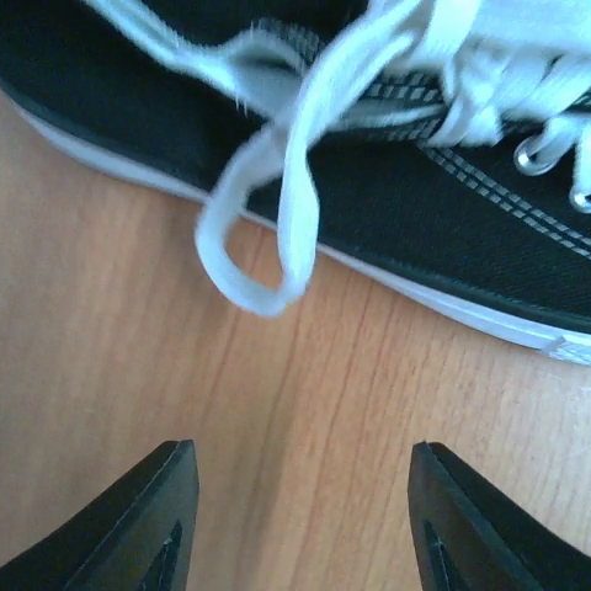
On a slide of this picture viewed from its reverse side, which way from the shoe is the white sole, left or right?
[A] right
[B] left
[B] left
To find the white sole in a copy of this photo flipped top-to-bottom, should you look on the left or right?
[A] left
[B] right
[B] right
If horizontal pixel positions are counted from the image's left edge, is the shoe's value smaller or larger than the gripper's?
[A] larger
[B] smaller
[A] larger
